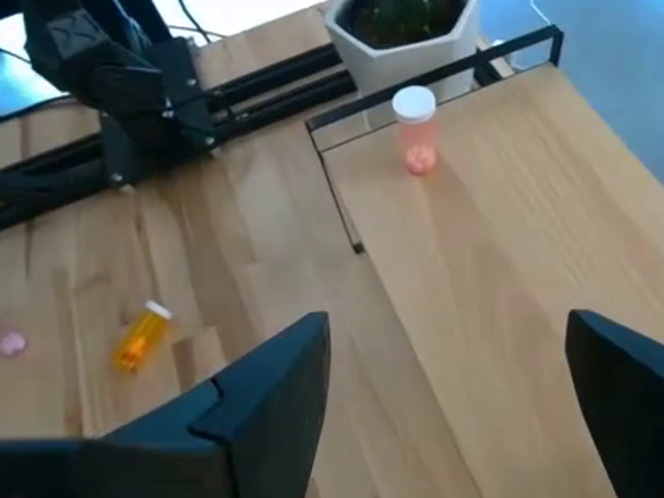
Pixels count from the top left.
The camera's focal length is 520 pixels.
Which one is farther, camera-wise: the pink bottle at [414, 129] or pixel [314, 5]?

pixel [314, 5]

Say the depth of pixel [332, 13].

485 millimetres

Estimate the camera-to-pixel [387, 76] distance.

460 millimetres

